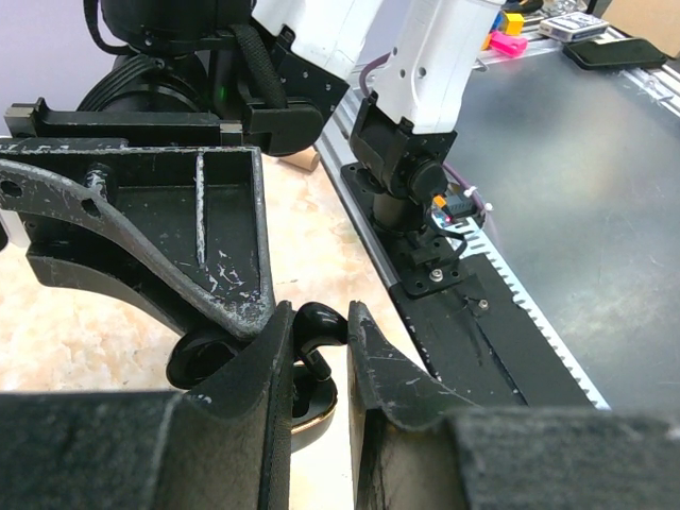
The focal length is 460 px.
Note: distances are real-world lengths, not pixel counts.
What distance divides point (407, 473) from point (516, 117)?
67.7 cm

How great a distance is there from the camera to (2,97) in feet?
1.778

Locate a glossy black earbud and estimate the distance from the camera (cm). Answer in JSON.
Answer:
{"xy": [325, 325], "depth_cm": 14.2}

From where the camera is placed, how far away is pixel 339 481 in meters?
0.358

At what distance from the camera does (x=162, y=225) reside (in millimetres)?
167

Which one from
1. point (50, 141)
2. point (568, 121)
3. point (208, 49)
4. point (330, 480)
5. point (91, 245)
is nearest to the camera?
point (50, 141)

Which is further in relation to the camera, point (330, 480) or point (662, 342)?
point (662, 342)

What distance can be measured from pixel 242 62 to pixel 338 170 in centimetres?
32.5

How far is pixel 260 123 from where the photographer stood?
268 millimetres

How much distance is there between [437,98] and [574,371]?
27.1 cm

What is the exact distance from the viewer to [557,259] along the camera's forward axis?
1.642 ft

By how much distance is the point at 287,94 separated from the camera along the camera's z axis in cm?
27.2

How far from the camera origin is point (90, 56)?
1.797ft

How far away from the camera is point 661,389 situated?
41.3 cm

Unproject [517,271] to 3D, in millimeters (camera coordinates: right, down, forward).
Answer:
(187, 17, 489)

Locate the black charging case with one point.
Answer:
(333, 409)

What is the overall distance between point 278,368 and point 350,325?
1.19 inches

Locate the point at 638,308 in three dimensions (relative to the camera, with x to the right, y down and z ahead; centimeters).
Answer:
(29.7, 5.3, 46.5)

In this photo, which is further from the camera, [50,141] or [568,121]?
[568,121]
